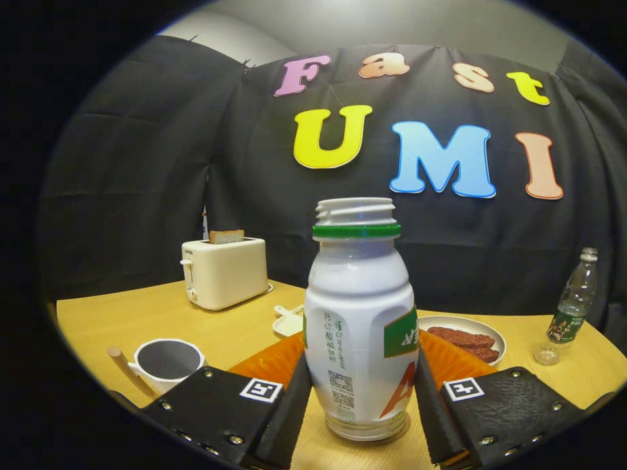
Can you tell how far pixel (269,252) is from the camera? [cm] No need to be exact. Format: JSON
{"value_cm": 87}

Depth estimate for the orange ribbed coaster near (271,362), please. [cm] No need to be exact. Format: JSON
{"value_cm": 10}

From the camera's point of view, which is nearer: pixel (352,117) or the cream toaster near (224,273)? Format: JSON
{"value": "cream toaster near (224,273)"}

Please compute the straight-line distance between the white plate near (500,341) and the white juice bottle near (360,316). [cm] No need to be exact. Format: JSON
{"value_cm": 38}

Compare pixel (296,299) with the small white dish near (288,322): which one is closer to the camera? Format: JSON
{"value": "small white dish near (288,322)"}

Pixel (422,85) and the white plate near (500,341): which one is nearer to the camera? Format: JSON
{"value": "white plate near (500,341)"}

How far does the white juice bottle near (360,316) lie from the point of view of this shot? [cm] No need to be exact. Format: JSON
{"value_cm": 8}

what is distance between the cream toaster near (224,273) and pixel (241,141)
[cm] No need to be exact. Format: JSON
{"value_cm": 77}

